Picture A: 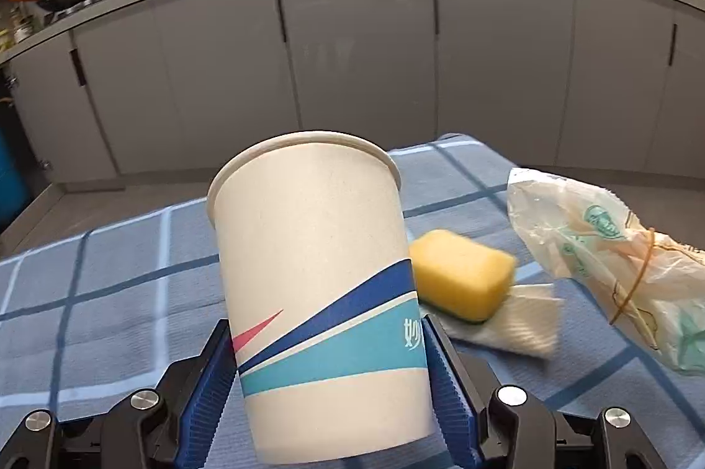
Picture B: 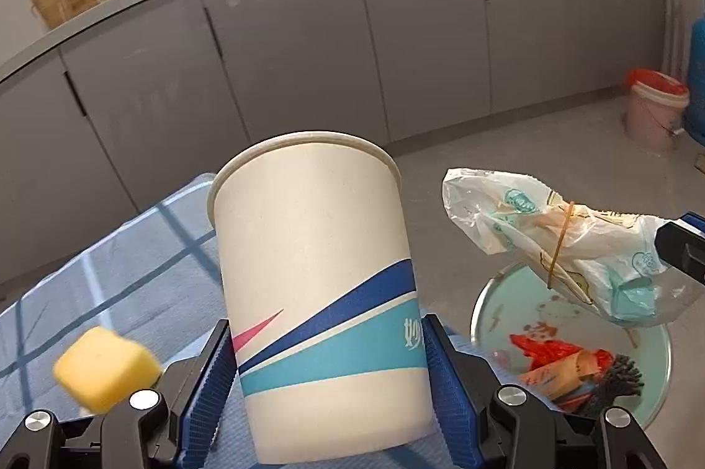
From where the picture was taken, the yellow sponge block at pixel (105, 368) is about 0.188 meters away.
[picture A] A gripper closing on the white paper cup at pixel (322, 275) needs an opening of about 0.053 meters.
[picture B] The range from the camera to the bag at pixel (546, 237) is 0.166 meters.
